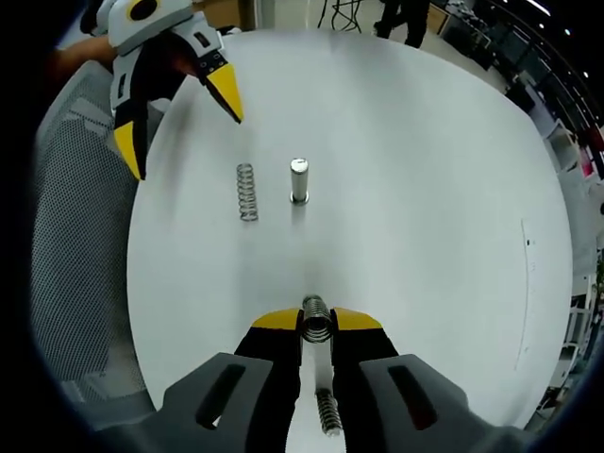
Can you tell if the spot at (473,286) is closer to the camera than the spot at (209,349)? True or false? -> False.
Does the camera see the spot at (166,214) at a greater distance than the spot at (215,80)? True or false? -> True.
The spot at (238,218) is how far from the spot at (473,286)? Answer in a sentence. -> distance from the spot at (473,286) to the spot at (238,218) is roughly 25.8 centimeters
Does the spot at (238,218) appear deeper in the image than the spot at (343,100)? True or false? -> False.
